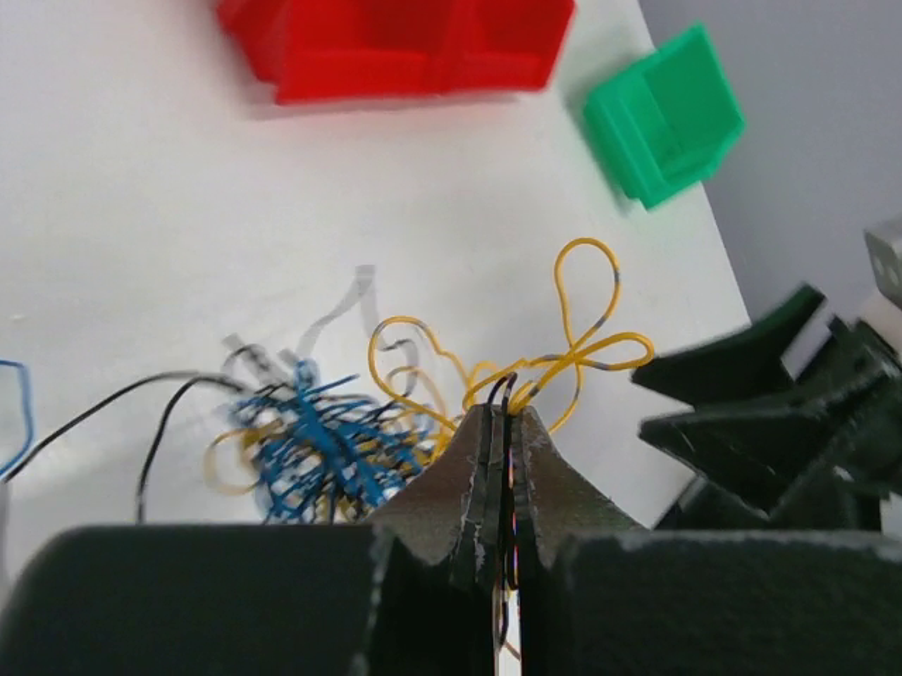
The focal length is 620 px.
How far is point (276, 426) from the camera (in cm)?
31.4
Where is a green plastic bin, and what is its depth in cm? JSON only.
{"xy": [663, 113], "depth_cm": 68.0}
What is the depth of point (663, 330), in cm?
60.5
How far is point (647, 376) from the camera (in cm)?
39.6
